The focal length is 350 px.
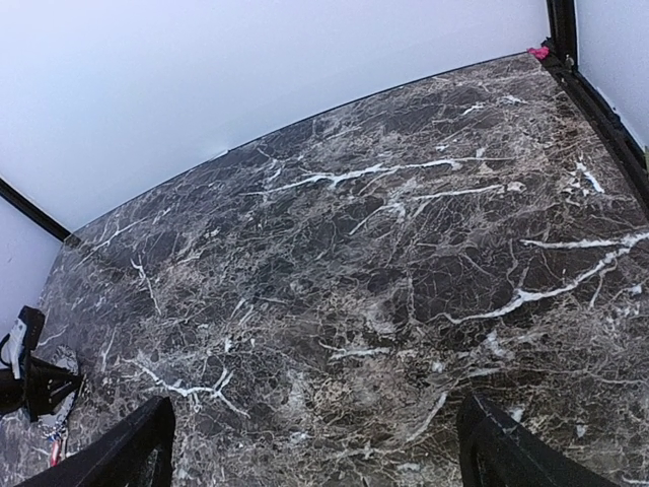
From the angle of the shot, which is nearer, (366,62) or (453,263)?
(453,263)

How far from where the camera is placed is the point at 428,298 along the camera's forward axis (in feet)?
0.832

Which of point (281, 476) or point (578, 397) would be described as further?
point (281, 476)

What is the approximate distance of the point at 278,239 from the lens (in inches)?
14.51

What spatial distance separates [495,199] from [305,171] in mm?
223

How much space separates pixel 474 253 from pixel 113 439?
0.260 m

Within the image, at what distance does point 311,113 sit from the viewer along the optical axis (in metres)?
0.508

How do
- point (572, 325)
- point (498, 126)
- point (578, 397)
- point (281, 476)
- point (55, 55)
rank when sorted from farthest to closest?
point (55, 55) > point (498, 126) > point (281, 476) > point (572, 325) > point (578, 397)

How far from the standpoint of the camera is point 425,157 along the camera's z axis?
0.333 meters

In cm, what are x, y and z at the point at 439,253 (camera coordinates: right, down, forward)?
(10.1, 0.7, 26.9)

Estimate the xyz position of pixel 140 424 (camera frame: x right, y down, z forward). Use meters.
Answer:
(-0.045, 0.046, 0.074)

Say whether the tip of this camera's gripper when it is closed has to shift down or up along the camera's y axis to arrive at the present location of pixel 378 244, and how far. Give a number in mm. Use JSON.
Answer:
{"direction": "up", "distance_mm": 52}

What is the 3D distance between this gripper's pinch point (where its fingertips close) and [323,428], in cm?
16.4

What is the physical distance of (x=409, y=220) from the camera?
11.88 inches

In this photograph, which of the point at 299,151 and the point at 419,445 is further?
the point at 299,151

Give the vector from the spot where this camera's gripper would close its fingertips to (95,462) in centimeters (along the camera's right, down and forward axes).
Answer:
(-4.8, -0.5, -3.9)

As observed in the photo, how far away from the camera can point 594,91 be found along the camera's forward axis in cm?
30.4

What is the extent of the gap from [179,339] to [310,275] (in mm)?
169

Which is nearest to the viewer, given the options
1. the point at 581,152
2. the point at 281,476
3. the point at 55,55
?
the point at 281,476

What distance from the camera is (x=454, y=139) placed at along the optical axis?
1.075ft

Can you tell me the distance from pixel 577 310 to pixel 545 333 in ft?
0.096

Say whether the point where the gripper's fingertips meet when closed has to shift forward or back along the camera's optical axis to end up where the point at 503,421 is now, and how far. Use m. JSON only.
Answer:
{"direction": "back", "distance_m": 0.022}

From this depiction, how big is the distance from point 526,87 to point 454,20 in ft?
0.443

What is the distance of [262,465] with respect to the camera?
23.7 cm

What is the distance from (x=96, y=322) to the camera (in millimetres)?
471

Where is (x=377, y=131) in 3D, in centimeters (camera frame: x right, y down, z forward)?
(7.4, -13.3, 39.2)

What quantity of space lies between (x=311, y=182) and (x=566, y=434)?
13.61 inches
